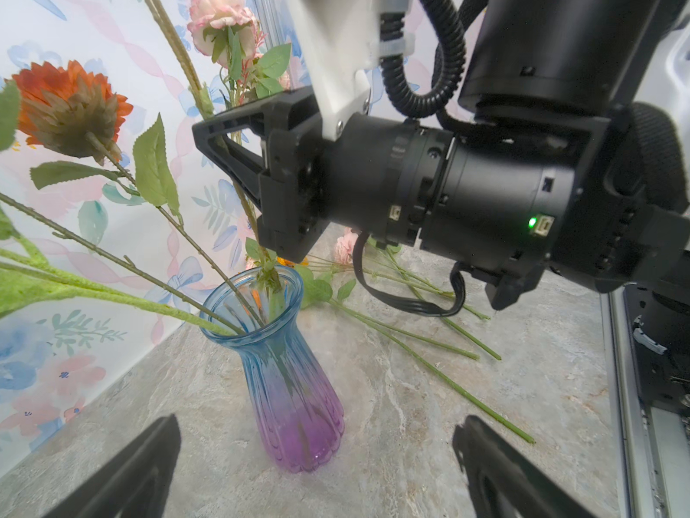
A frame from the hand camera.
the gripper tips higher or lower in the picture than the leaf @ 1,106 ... lower
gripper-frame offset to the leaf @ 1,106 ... 136 mm left, 88 mm up, 83 mm forward
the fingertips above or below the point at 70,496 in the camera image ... above
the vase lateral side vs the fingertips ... left
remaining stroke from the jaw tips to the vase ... 146 mm
